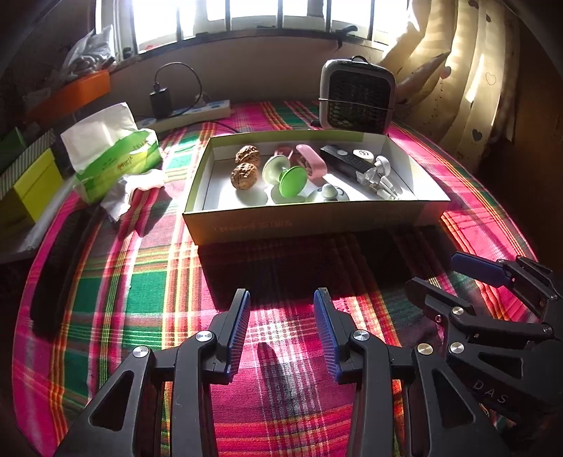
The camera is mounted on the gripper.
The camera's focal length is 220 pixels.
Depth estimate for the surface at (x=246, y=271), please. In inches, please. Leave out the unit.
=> 6.2
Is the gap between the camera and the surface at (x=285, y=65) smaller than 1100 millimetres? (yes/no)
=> Yes
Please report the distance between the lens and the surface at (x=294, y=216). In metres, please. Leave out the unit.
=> 0.156
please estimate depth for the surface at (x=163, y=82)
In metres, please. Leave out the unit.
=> 0.413
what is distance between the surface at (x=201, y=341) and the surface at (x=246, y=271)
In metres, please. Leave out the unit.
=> 0.085
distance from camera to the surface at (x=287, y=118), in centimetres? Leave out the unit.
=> 38.0
